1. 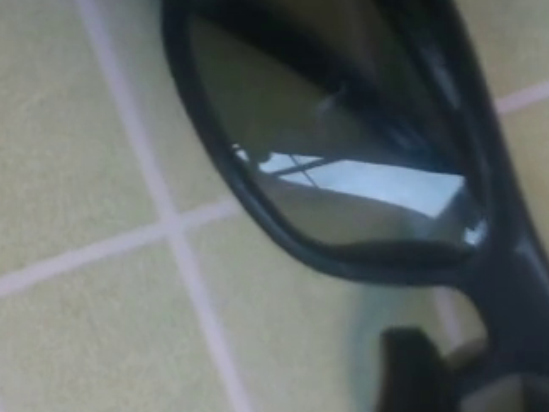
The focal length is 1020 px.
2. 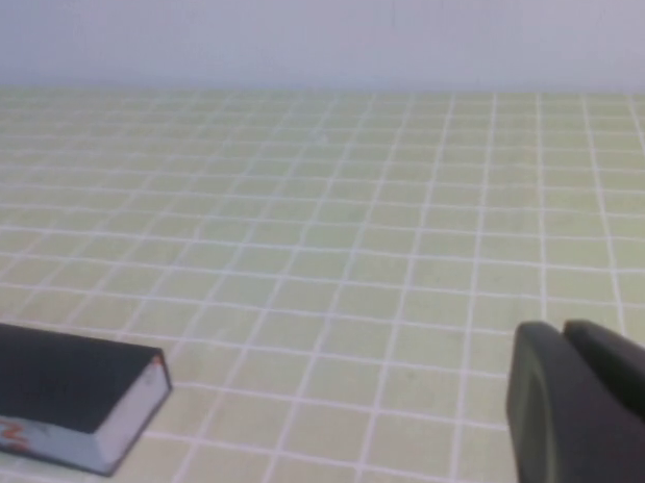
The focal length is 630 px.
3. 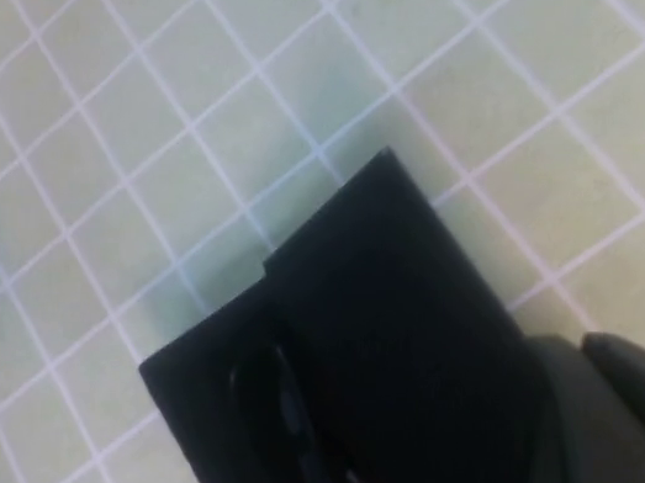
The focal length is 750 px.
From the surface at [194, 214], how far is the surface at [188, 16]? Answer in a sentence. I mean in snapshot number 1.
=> Between the surface at [194, 214] and the surface at [188, 16], the distance is 0.035 metres.
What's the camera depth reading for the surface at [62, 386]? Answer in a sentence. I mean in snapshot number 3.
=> Seen from the camera, the surface at [62, 386] lies at a depth of 0.329 metres.
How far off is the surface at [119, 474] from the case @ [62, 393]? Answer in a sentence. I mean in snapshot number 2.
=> Between the case @ [62, 393] and the surface at [119, 474], the distance is 0.058 metres.
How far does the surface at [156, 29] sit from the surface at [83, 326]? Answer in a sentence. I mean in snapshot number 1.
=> A string stretched from the surface at [83, 326] to the surface at [156, 29] would measure 0.055 metres.
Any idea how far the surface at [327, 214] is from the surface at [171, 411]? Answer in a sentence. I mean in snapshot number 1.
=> As the crow flies, the surface at [327, 214] to the surface at [171, 411] is 0.047 metres.
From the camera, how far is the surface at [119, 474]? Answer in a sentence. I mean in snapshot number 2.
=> The z-distance from the camera to the surface at [119, 474] is 0.371 metres.
